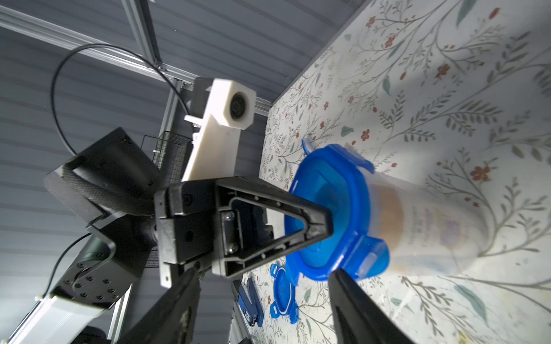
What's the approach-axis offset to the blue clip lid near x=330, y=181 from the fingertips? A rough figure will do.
around 5 centimeters
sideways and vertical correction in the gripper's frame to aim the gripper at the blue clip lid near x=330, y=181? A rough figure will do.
4 centimeters right; 2 centimeters up
